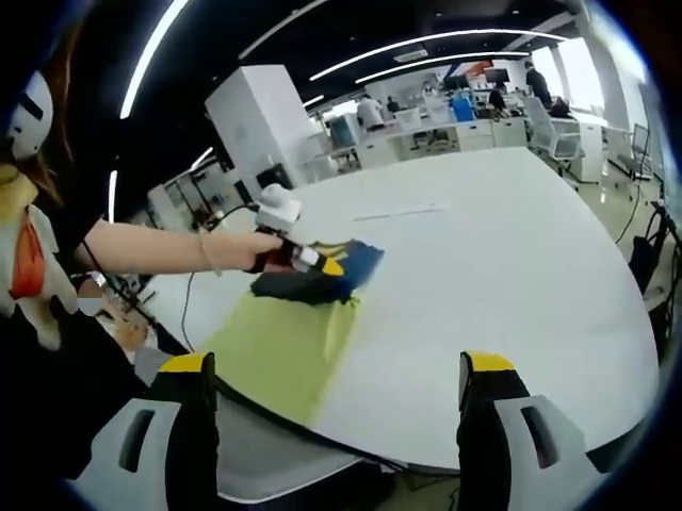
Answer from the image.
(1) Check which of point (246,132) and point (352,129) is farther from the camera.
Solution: That's point (246,132).
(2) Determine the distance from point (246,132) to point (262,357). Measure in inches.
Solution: The distance is about 131.9 in.
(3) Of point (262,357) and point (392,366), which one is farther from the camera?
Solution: That's point (262,357).
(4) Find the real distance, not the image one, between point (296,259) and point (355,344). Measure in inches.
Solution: It's about 6.6 in.
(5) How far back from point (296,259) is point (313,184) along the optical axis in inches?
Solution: Point (313,184) is farther by 39.7 in.
